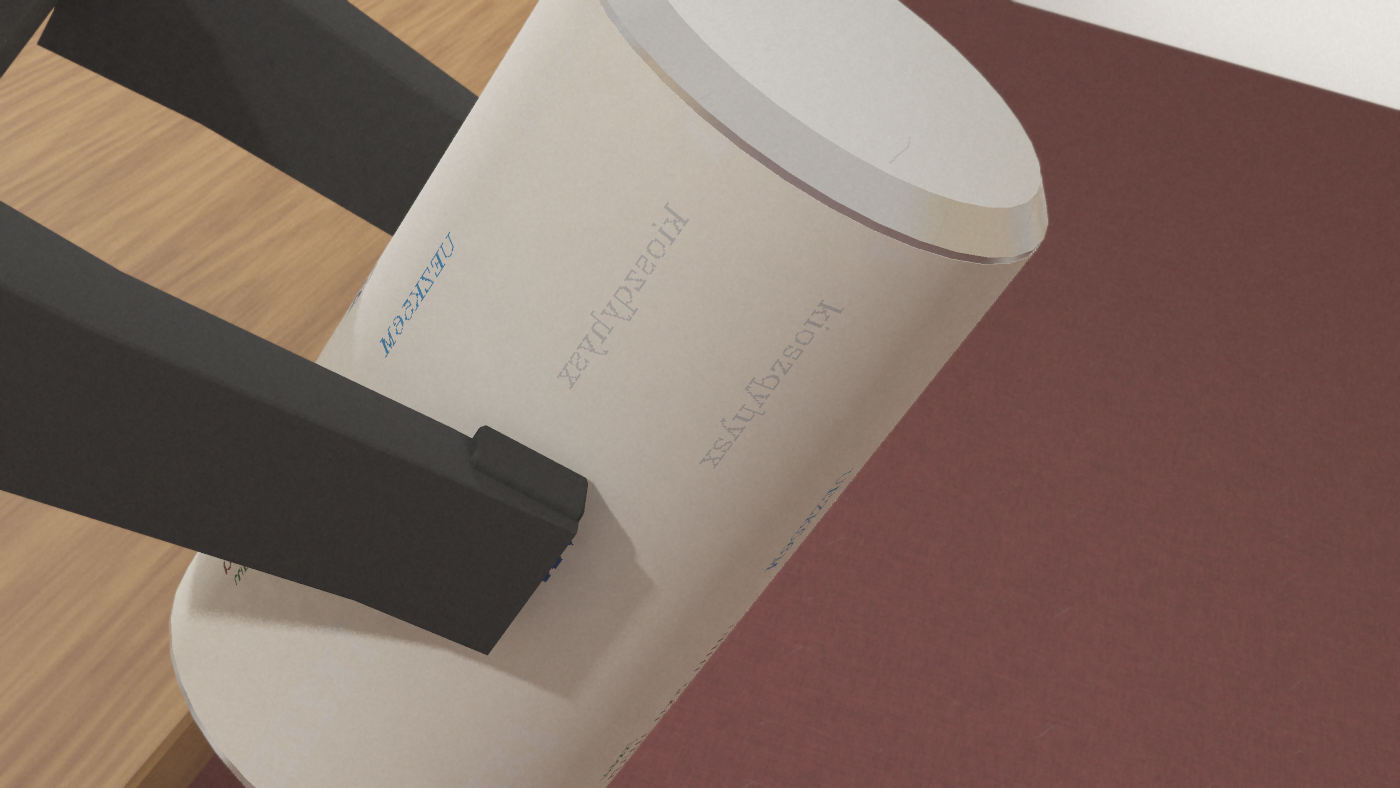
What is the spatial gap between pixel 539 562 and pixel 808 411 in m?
0.04

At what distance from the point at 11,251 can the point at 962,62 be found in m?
0.12

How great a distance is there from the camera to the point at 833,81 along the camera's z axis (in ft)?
0.83

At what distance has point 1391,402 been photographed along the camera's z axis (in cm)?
297.5

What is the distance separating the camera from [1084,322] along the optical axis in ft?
9.78

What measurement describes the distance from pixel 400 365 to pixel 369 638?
3.5cm

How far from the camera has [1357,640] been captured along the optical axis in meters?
2.31

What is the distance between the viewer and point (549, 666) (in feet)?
0.90

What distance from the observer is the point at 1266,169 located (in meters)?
3.89

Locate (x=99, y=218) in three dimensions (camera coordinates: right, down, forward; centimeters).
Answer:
(-24.7, -7.2, 91.6)

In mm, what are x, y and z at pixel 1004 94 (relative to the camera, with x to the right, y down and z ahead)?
(538, -529, 3936)

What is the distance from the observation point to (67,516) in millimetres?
702

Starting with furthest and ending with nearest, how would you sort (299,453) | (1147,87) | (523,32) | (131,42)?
(1147,87) → (131,42) → (523,32) → (299,453)

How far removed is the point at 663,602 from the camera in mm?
272

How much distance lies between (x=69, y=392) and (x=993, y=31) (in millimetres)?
4216

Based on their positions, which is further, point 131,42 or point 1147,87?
point 1147,87

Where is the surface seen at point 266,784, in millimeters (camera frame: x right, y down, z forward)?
(-56, 51, 289)

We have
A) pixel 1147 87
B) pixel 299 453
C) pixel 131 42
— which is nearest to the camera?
pixel 299 453

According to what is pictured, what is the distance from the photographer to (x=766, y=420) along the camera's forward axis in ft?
0.84

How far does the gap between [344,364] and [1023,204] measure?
86 millimetres

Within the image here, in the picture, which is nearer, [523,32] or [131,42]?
[523,32]

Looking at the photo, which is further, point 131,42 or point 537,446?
point 131,42

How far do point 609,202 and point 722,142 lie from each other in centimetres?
1.6
